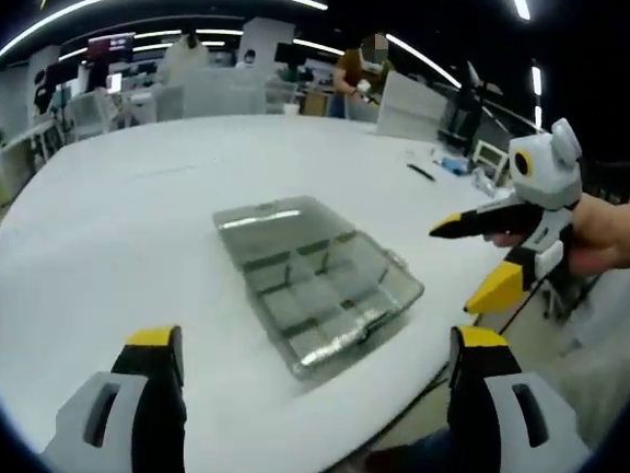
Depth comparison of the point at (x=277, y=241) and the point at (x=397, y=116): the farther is the point at (x=397, y=116).
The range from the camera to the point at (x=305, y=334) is 222 mm.
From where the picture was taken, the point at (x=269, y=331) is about 215 mm away.
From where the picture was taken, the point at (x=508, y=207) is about 185 mm away.
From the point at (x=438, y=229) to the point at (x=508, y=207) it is 92 mm.
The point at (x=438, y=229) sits 249 mm from the camera.
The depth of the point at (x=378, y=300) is 272 mm.
